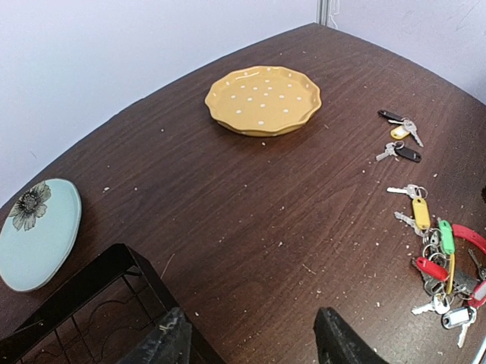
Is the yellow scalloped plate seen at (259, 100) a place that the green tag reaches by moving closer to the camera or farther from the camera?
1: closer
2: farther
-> 2
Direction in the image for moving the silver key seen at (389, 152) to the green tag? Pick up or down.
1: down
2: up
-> 1
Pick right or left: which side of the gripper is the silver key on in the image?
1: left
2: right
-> 2
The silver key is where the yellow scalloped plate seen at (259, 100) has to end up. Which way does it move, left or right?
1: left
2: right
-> 2
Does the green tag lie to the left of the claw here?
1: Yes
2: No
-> 2
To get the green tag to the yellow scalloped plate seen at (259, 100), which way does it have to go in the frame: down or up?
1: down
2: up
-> 2
